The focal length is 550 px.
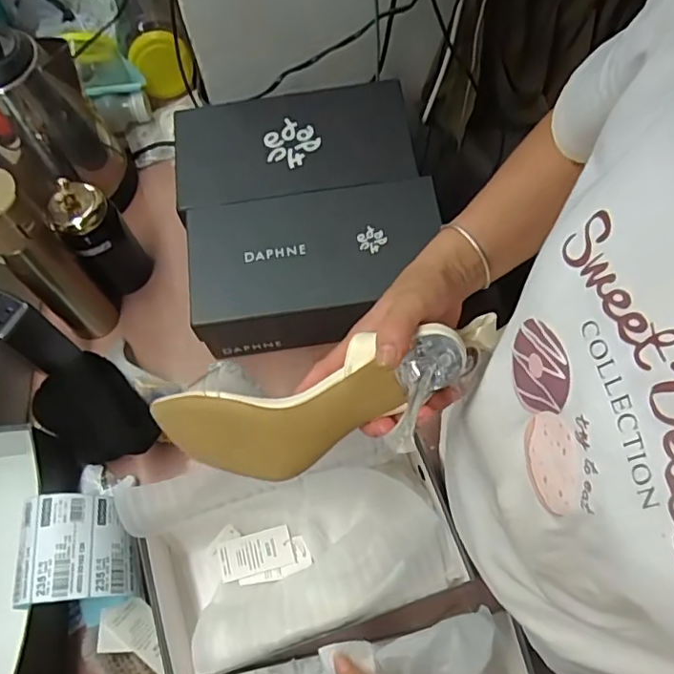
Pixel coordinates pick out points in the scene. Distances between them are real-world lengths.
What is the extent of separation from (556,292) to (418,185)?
40.9 centimetres

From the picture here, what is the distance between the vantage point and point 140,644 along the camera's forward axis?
0.529 m

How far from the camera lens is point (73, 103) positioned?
726mm

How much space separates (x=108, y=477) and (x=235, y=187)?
0.378 m

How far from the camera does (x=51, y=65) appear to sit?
2.183 feet

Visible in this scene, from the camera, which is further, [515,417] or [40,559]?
[40,559]

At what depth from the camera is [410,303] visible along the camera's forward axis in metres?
0.366

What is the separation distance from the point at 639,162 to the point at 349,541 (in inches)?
16.30

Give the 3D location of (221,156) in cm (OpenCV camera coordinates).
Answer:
(-14.4, -22.0, 71.6)

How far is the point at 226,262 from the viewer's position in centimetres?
64.6

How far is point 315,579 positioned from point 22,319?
1.359 ft

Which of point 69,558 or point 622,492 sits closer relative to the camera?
point 622,492

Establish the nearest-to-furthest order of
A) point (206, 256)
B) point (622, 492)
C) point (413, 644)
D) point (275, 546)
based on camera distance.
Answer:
point (622, 492), point (413, 644), point (275, 546), point (206, 256)

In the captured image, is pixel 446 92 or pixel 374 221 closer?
pixel 374 221

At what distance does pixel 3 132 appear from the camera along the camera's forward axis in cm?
69.9

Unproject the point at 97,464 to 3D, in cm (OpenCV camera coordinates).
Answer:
(-27.6, 14.9, 62.8)

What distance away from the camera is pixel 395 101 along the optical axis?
0.742m

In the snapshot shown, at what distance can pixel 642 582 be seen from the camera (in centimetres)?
24.3

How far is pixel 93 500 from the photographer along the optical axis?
545mm

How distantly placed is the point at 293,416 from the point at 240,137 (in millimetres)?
479

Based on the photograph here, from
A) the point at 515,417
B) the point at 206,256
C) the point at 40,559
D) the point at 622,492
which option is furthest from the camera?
the point at 206,256

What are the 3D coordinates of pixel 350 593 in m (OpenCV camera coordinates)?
(0.013, 0.237, 0.488)

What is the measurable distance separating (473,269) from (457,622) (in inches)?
12.60
